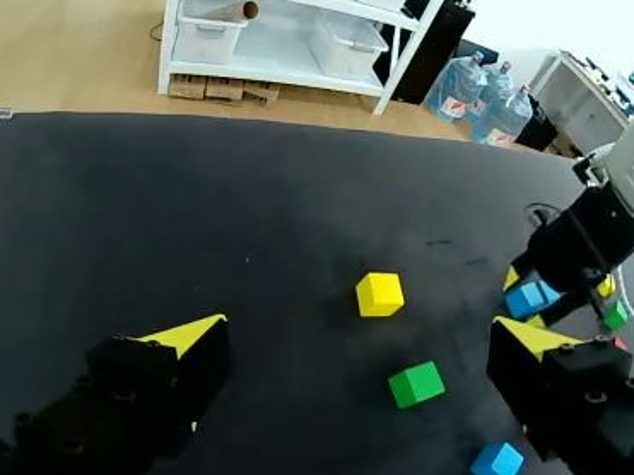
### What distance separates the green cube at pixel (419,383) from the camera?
10.0 in.

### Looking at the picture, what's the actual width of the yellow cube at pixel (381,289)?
1.6 in.

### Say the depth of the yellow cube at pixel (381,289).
11.9 in.

